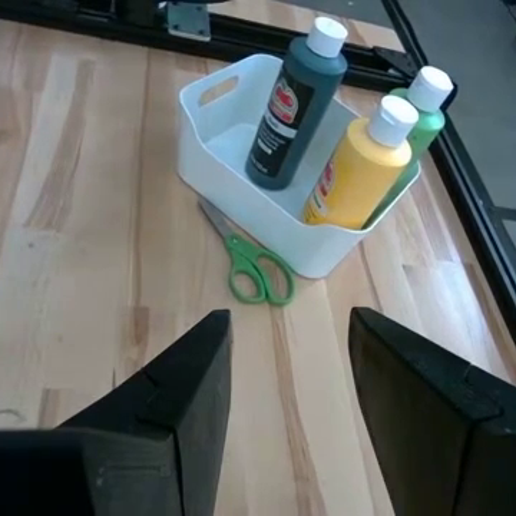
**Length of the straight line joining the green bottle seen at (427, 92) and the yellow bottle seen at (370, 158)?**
3.3 inches

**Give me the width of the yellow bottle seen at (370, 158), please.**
1.8 inches

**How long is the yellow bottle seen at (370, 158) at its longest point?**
4.0 inches

